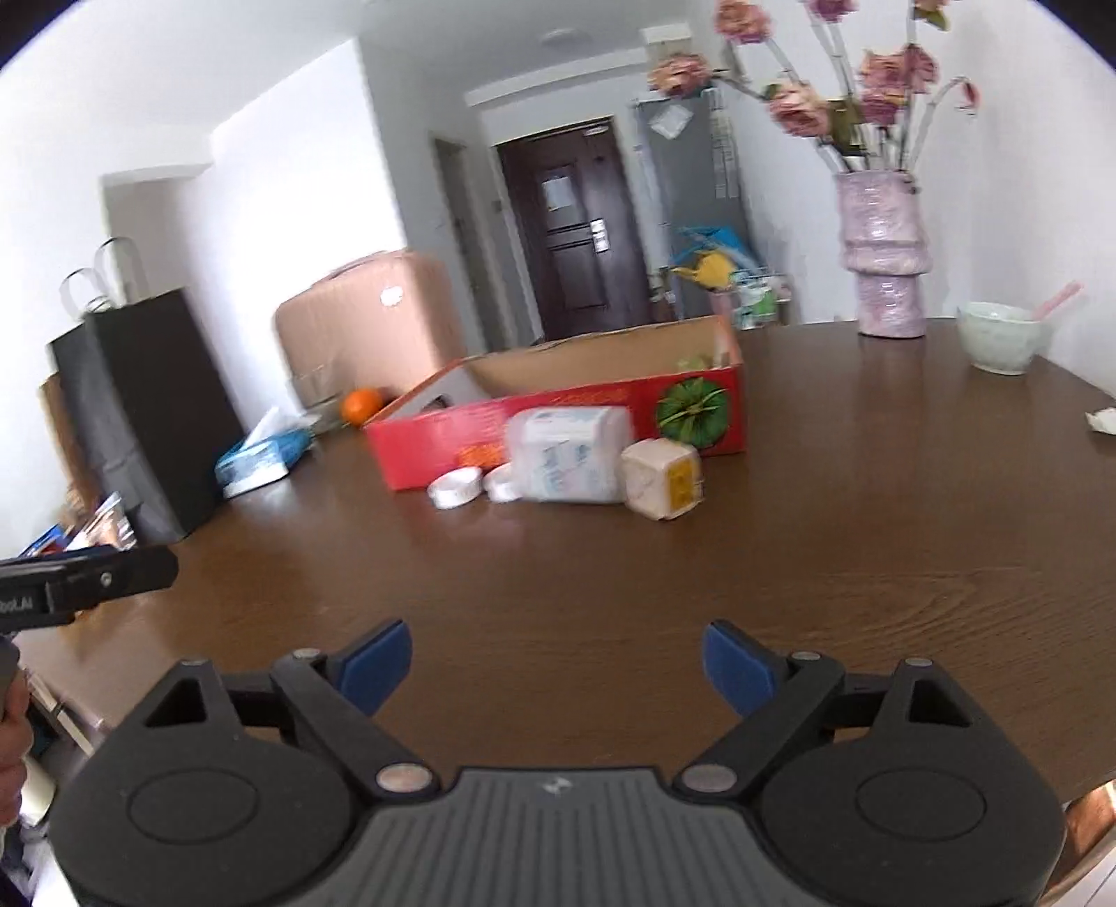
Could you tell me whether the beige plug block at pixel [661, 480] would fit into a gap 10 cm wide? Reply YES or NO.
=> YES
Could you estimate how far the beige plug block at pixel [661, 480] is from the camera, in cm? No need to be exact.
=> Depth: 31 cm.
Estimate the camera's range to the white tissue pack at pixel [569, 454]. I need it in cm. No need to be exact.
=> I'd estimate 35 cm.
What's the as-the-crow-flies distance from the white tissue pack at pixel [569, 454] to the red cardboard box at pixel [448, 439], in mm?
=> They're about 134 mm apart.
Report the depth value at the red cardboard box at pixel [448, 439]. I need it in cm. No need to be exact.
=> 43 cm, roughly.
